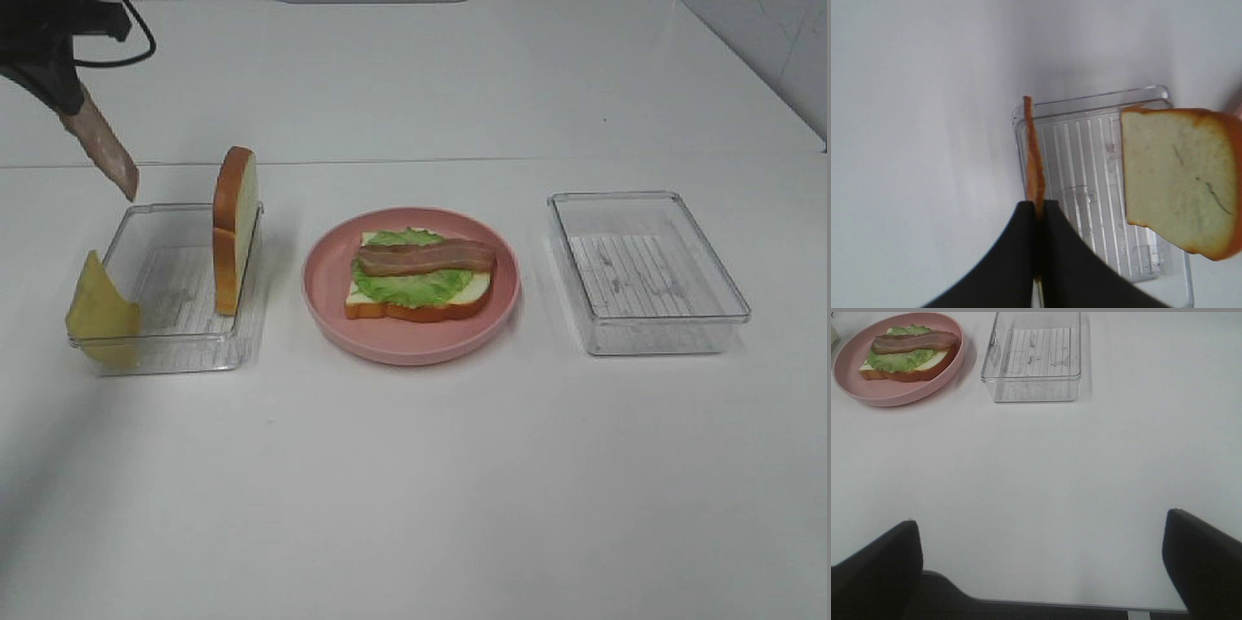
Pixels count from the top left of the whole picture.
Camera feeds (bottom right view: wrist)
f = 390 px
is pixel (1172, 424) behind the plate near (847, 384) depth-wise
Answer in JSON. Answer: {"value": false}
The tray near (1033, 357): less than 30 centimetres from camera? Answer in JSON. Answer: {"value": false}
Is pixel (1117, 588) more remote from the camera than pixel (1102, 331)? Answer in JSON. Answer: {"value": false}
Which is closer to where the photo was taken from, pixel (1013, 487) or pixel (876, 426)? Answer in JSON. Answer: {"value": "pixel (1013, 487)"}
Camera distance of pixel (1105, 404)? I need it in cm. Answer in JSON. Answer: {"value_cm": 45.1}
